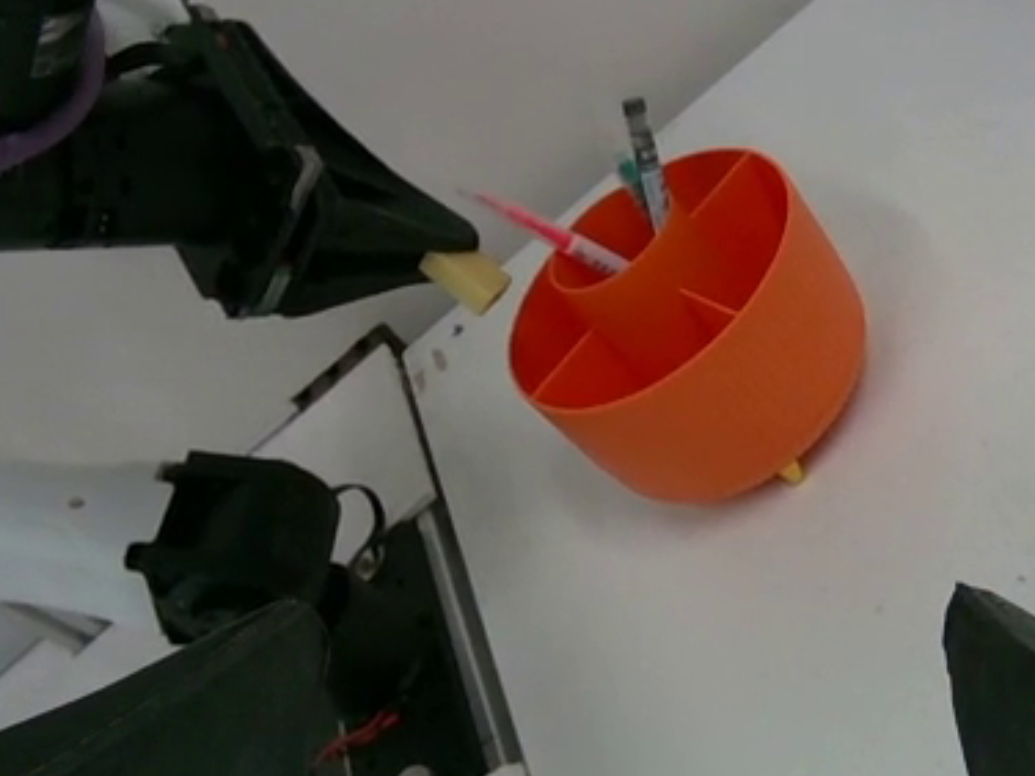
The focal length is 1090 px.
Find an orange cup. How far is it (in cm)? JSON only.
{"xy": [722, 361], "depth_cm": 41.8}
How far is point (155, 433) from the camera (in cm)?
79.0
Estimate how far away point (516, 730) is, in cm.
50.0
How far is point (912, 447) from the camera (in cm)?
45.6
